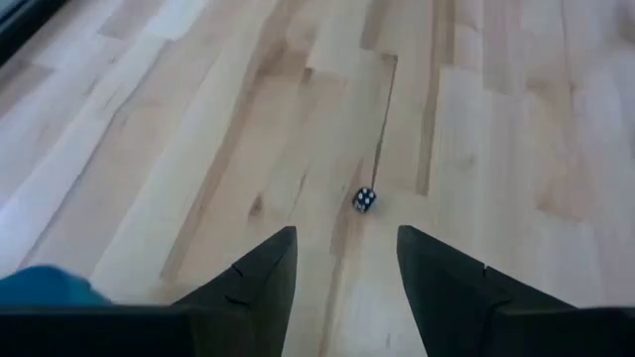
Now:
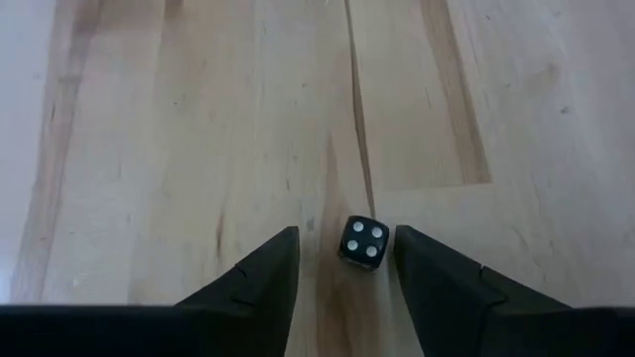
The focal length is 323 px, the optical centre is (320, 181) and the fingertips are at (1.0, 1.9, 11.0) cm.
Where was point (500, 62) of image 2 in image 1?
[450, 149]
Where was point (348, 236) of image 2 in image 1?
[359, 191]
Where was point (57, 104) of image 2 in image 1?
[242, 105]
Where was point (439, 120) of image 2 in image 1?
[413, 164]
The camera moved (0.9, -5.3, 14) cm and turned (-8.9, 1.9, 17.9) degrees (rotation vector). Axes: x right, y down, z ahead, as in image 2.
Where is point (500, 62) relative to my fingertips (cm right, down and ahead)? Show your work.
Same point in image 1: (450, 149)
Lens distortion: small
Corrected for the turn = (450, 149) rotated by (8.9, -1.9, -17.9) degrees = (418, 60)
Shift in x = 418 − 500 = -82 px
Pixels from centre = 418 − 320 = 98 px
Depth = (focal length × move right − pixels from centre × move ahead) ÷ shift = (323 × 0.9 − 98 × 14) ÷ (-82) = (290.7 − 1372) ÷ (-82) = -1081.3 ÷ (-82) = 13.2 cm
Right of the camera = (x − centre x) × depth ÷ focal length = (500 − 320) × 13.2 ÷ 323 = 7.4 cm
Down from the camera = (y − centre y) × depth ÷ focal length = (62 − 181) × 13.2 ÷ 323 = -4.9 cm
From the fingertips = (right, down, depth) − fingertips = (7.4, -4.9, 13.2) − (1.0, 1.9, 11.0) = (6.4, -6.8, 2.2) cm
Between the fingers? no
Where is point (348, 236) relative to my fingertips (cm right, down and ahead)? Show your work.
Same point in image 1: (359, 191)
Lens distortion: small
Corrected for the turn = (359, 191) rotated by (8.9, -1.9, -17.9) degrees = (342, 131)
Shift in y = 131 − 236 = -105 px
Pixels from centre = 131 − 181 = -50 px
Depth = (focal length × move down − pixels from centre × move ahead) ÷ shift = (323 × (-5.3) − (-50) × 14) ÷ (-105) = (-1711.9 − (-700)) ÷ (-105) = -1011.9 ÷ (-105) = 9.6 cm
Right of the camera = (x − centre x) × depth ÷ focal length = (348 − 320) × 9.6 ÷ 323 = 0.8 cm
Down from the camera = (y − centre y) × depth ÷ focal length = (236 − 181) × 9.6 ÷ 323 = 1.6 cm
From the fingertips = (right, down, depth) − fingertips = (0.8, 1.6, 9.6) − (1.0, 1.9, 11.0) = (-0.2, -0.3, -1.4) cm
Between the fingers? yes
